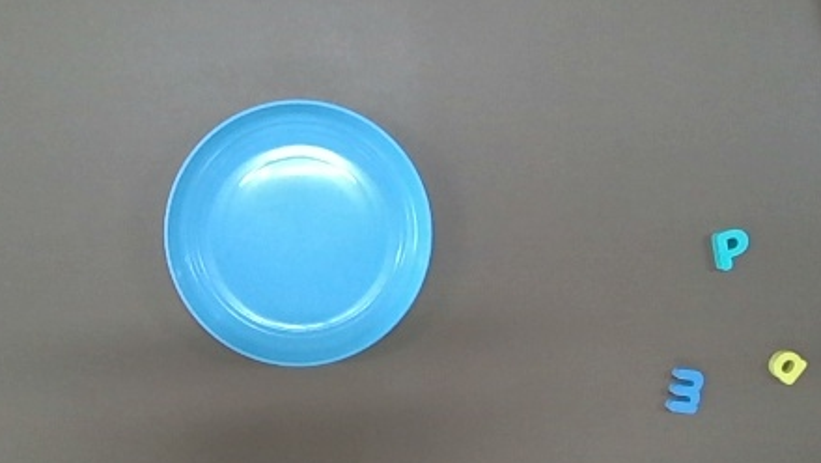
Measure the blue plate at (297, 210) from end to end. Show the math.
True size: about 19.7 cm
Edges: (165, 233), (431, 233)
Size in the image = 431 - 165 = 266 px
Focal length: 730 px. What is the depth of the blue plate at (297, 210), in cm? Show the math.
Depth = focal length * true size / size in the image = 730 * 19.7 / 266 = 54.1 cm
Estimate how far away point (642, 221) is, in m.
0.57
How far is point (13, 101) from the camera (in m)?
0.53
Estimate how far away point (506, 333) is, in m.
0.58
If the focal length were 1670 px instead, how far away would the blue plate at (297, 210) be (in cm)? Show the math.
Depth = focal length * true size / size in the image = 1670 * 19.7 / 266 = 123.7 cm
